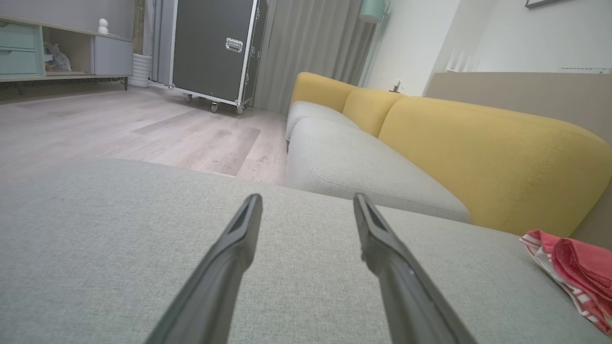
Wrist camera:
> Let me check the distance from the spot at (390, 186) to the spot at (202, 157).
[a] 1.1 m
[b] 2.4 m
a
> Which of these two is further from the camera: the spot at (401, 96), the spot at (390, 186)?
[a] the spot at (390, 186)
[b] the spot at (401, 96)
b
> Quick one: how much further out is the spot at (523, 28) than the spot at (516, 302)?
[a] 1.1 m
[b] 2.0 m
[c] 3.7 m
a
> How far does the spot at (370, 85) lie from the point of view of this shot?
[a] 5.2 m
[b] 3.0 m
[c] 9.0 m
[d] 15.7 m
b
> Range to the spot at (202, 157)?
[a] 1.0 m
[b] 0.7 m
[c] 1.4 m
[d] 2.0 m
c
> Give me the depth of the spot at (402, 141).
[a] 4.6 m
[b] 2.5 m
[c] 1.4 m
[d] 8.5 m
c
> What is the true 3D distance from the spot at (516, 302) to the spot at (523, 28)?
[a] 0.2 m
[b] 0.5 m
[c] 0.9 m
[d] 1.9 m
d
